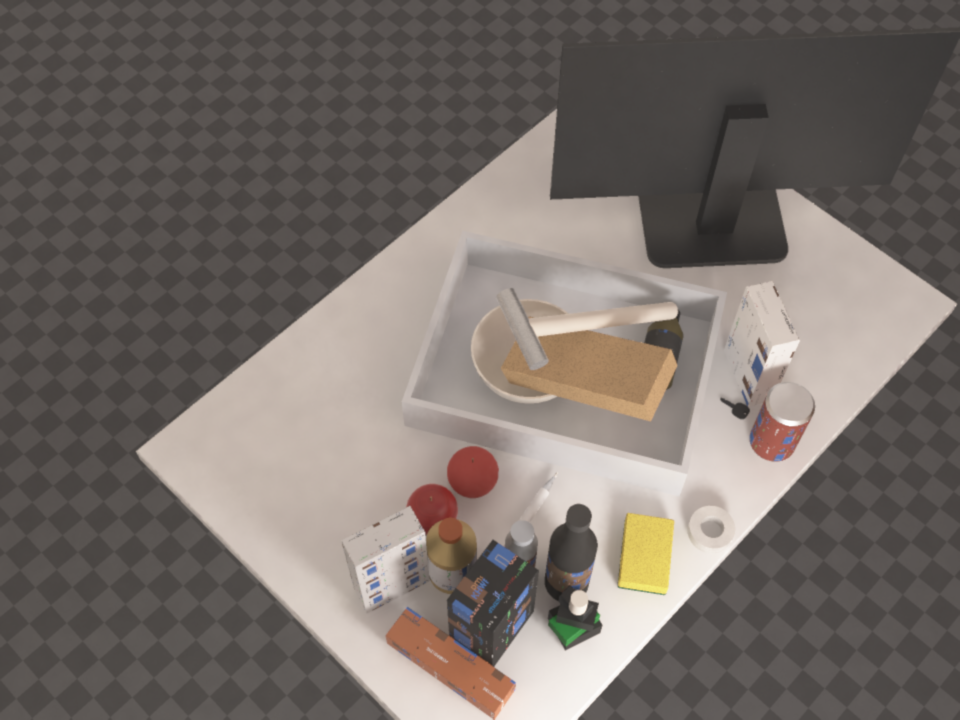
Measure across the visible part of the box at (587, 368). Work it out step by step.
Real size: about 9.7 cm
Edges: (579, 401), (597, 333)
Apparent size = sqrt((597 - 579)^2 + (401 - 333)^2) = 70 px
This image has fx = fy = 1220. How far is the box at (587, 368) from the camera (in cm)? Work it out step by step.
Distance = focal length * real size / apparent size = 1220 * 9.7 / 70 = 169.1 cm
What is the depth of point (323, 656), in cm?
247.0
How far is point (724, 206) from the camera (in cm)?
184.6
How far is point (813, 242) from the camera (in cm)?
191.2
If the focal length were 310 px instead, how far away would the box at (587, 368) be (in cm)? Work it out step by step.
Distance = focal length * real size / apparent size = 310 * 9.7 / 70 = 43.0 cm
